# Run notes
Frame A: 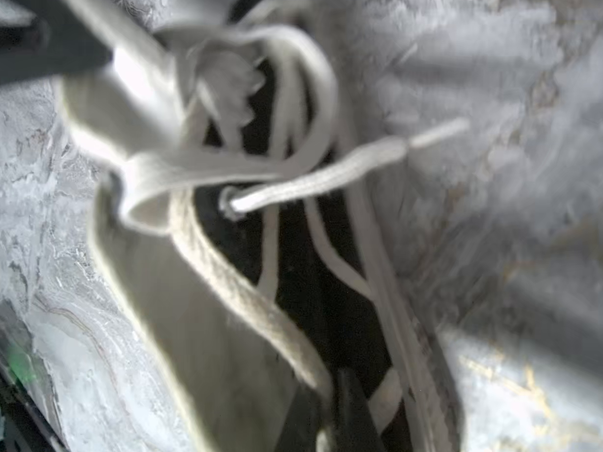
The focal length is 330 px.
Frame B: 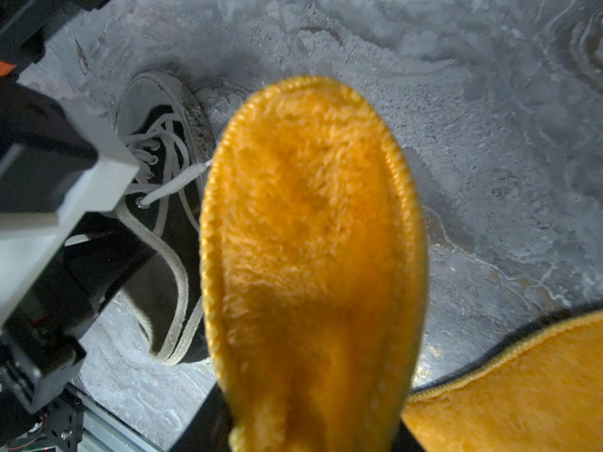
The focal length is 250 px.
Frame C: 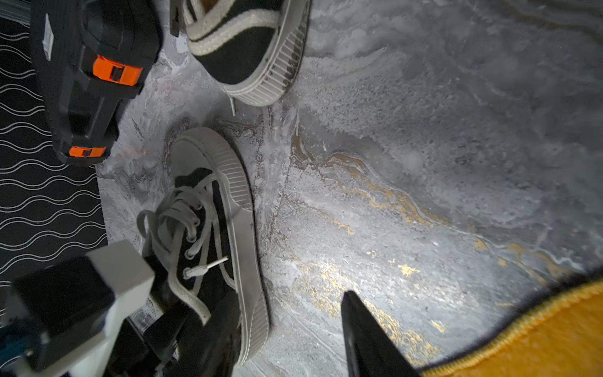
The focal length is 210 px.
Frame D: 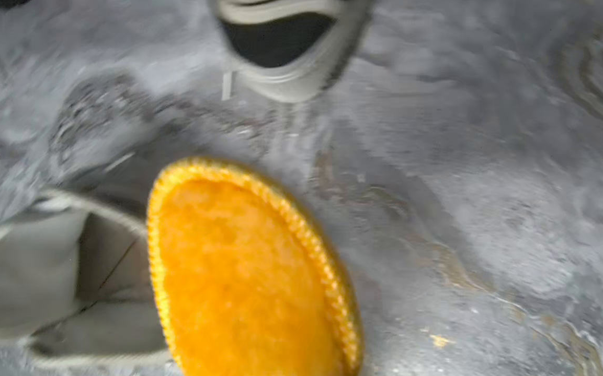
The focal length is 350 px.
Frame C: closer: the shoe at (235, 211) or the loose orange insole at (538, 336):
the loose orange insole
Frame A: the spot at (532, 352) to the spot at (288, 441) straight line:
3.8 in
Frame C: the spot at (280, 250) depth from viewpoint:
8.6 in
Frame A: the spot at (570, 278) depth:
4.3 in
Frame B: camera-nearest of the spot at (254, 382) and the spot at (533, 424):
the spot at (254, 382)
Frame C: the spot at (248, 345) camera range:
8.2 in
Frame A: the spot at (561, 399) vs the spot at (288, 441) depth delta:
1.6 in
